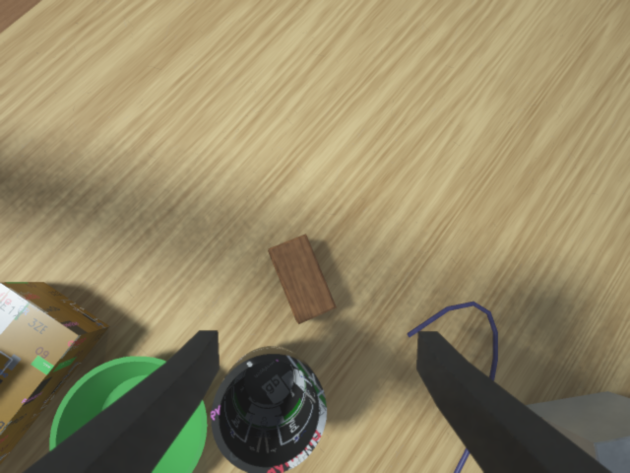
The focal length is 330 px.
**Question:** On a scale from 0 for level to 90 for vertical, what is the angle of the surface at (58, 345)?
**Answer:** About 0°

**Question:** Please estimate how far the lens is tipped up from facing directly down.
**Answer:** About 11°

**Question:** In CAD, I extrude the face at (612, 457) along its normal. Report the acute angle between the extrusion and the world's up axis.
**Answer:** About 0°

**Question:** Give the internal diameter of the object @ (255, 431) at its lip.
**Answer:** About 5.1 centimeters

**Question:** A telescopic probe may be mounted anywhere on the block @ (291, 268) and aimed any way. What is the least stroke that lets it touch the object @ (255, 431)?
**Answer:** About 1.6 centimeters

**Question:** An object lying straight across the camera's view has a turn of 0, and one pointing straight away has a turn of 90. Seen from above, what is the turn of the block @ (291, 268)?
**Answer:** About 67°

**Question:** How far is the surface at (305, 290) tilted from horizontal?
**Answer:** About 0°

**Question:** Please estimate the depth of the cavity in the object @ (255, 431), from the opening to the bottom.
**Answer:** About 6.0 centimeters

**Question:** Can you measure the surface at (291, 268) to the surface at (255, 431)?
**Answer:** About 9.9 centimeters

